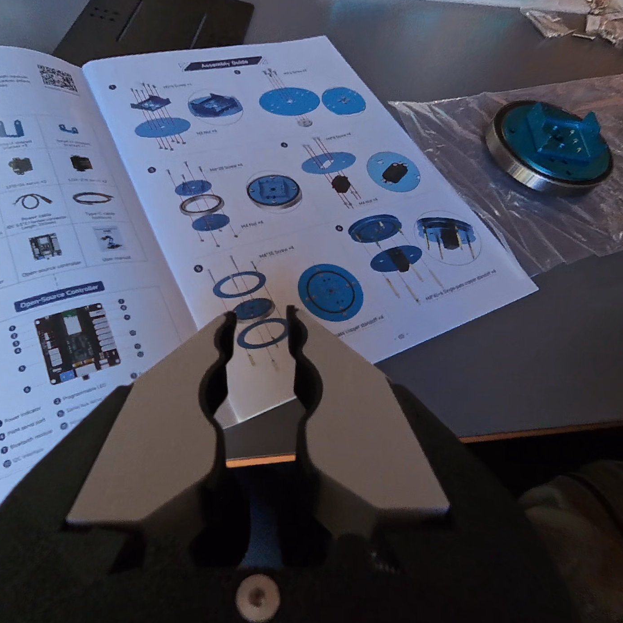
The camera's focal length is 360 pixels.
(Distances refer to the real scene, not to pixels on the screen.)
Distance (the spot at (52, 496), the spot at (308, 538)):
0.123 meters
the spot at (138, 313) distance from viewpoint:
0.173 meters
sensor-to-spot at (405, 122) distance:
0.312 meters
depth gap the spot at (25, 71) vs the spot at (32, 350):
0.080 meters
